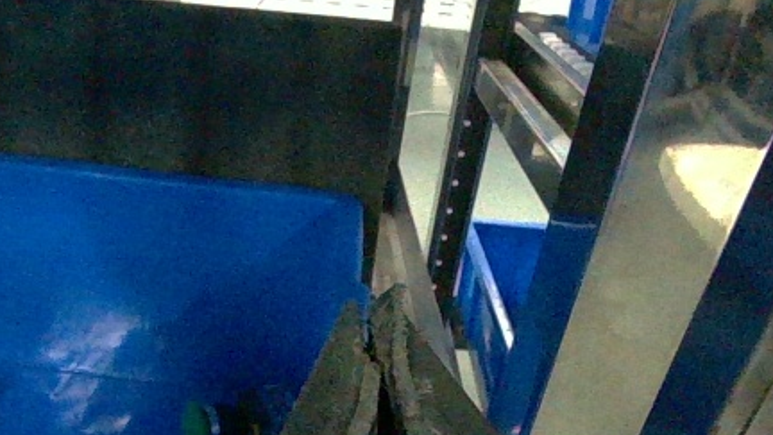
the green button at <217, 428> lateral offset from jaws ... 0.07 m to the left
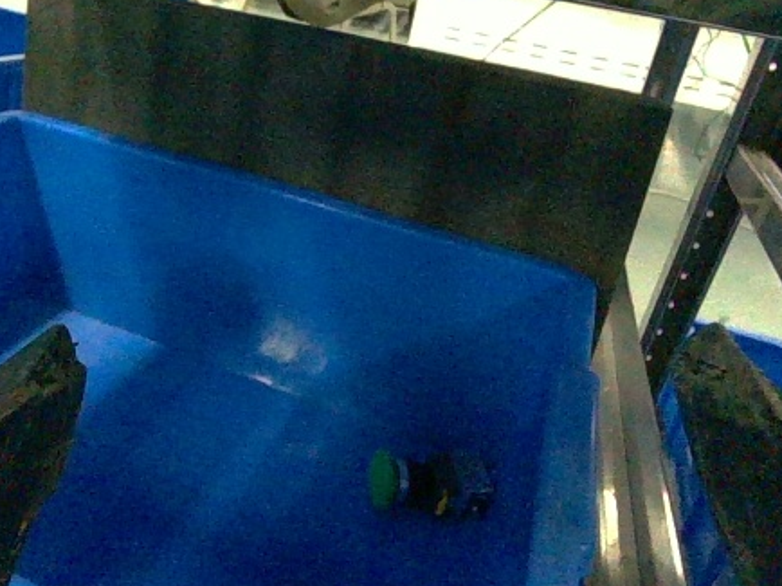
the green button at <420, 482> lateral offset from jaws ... 0.06 m to the right
